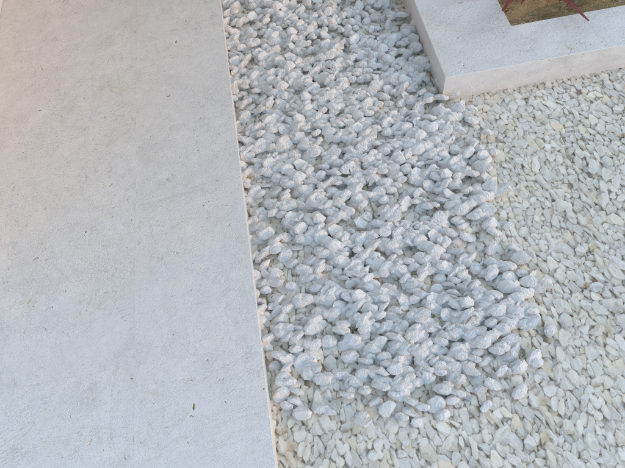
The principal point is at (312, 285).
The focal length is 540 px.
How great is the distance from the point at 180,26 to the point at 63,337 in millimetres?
1541

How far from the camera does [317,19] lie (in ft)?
7.93

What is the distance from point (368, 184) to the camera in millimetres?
1994

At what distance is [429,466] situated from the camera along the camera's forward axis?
4.93 feet

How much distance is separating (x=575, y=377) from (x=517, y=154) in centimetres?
86

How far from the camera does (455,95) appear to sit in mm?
2140

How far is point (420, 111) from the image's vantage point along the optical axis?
84.4 inches

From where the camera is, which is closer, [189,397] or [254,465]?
[254,465]

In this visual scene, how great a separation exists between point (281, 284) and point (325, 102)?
0.85 metres

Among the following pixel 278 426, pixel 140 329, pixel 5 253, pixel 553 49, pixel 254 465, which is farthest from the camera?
pixel 553 49

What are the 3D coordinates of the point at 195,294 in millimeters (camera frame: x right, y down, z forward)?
(-387, 32, 1774)

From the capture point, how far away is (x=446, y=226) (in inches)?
73.2

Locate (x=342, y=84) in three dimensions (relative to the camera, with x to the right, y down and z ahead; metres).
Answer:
(0.12, -0.82, 2.21)

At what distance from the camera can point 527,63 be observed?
2062mm

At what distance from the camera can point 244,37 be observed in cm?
244

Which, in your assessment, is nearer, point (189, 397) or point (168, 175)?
point (189, 397)

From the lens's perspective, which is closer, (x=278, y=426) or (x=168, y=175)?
(x=278, y=426)

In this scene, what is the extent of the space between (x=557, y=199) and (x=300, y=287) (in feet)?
3.12

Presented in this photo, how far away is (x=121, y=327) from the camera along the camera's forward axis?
174cm

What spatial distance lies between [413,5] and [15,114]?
1.76 m

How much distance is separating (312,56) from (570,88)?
1.07 m

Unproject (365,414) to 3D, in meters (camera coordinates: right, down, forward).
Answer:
(0.15, 0.37, 1.56)

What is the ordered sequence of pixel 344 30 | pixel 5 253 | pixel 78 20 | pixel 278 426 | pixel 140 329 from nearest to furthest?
pixel 278 426 → pixel 140 329 → pixel 5 253 → pixel 344 30 → pixel 78 20
